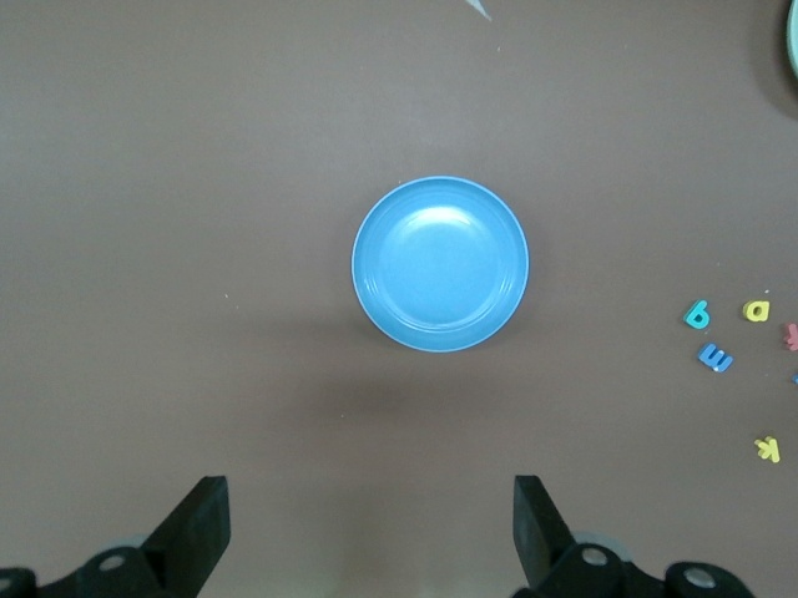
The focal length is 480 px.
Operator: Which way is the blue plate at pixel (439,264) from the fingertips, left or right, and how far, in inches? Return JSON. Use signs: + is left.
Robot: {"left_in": -2.0}
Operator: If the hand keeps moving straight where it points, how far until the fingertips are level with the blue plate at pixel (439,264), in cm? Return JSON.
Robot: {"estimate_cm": 40.1}
